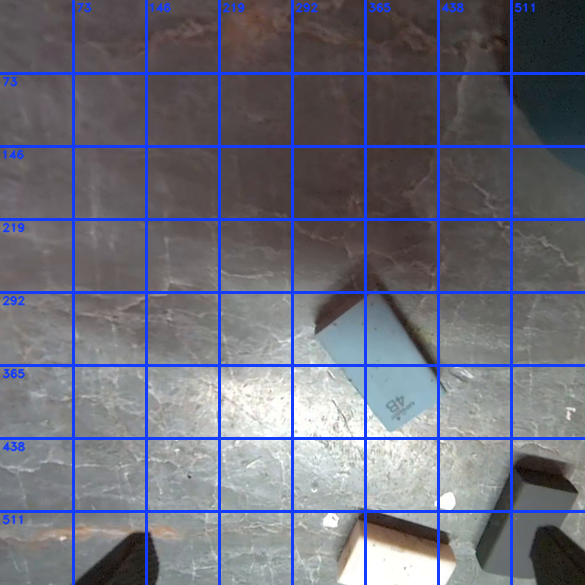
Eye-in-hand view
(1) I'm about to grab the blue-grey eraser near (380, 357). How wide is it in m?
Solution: 0.024 metres.
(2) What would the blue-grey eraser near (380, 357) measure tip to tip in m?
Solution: 0.043 metres.
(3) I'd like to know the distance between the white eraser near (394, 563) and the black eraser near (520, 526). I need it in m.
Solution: 0.053 metres.
